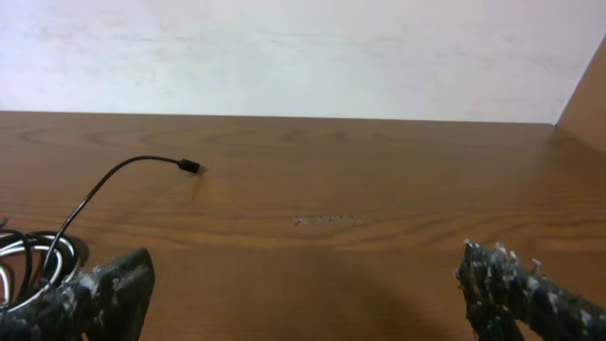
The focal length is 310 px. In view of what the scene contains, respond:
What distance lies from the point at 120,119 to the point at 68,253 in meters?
0.345

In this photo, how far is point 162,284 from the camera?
27.8cm

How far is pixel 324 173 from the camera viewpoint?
17.36 inches

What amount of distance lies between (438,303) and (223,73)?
475mm

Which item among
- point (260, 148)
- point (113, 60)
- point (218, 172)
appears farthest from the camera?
point (113, 60)

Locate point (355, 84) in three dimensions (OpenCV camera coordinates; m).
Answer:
(0.102, -0.155, 0.564)

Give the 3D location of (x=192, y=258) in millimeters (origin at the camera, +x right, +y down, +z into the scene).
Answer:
(-107, 88, 305)

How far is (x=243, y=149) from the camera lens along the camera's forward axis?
1.616 feet

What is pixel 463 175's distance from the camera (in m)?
0.453

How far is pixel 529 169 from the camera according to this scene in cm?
47.6

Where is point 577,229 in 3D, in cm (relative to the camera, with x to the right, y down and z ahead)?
(32.9, 7.2, 36.1)

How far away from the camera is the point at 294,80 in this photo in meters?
0.555

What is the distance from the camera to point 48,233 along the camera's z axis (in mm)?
311

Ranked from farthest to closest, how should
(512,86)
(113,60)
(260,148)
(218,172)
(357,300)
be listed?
1. (512,86)
2. (113,60)
3. (260,148)
4. (218,172)
5. (357,300)

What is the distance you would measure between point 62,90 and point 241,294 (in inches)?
21.24

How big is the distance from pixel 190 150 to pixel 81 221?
0.595ft

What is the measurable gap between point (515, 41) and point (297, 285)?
1.841 feet

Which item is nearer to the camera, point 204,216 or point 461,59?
point 204,216

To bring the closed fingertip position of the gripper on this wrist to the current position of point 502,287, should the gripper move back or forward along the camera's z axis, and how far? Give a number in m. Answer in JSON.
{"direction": "back", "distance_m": 0.019}

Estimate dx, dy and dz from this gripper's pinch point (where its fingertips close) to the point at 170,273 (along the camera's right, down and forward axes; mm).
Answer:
(-122, 63, 194)

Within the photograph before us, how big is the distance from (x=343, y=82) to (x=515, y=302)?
52.6 cm

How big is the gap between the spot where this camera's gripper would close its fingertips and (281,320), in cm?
18.4

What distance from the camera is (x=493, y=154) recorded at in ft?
1.675

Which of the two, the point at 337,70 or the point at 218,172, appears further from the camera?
the point at 337,70

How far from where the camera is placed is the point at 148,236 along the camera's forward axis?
326mm

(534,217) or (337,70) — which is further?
(337,70)

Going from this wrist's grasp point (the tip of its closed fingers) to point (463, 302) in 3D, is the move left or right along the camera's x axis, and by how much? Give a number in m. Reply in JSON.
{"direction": "right", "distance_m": 0.147}
